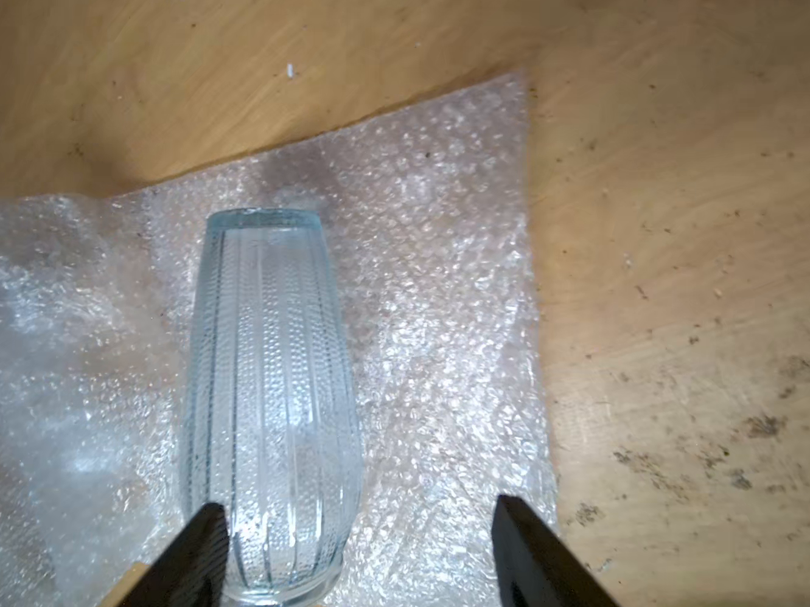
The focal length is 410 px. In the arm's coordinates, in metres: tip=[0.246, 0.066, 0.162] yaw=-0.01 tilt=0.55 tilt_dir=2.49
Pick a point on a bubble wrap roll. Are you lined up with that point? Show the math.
Bubble wrap roll: pixel (396, 180)
Spot straight below the gripper: (472, 349)
Error right in the picture ~ -0.049 m
Error up in the picture ~ 0.090 m
Picture right, in the arm's axes = (cos(yaw), sin(yaw)) = (cos(-0.01), sin(-0.01)) = (1.000, -0.010)
Picture up, in the arm's axes = (-sin(yaw), cos(yaw)) = (0.010, 1.000)
Move = error right * picture right + error up * picture up = -0.049 * (1.000, -0.010) + 0.090 * (0.010, 1.000) = (-0.048, 0.090) m
Goal = tip + move = (0.246, 0.066) + (-0.048, 0.090) = (0.198, 0.156) m
Distance to move = sqrt((-0.048)**2 + 0.090**2) = 0.102 m
Lined up (within 0.02 m)? 0.102 >= 0.02, so no
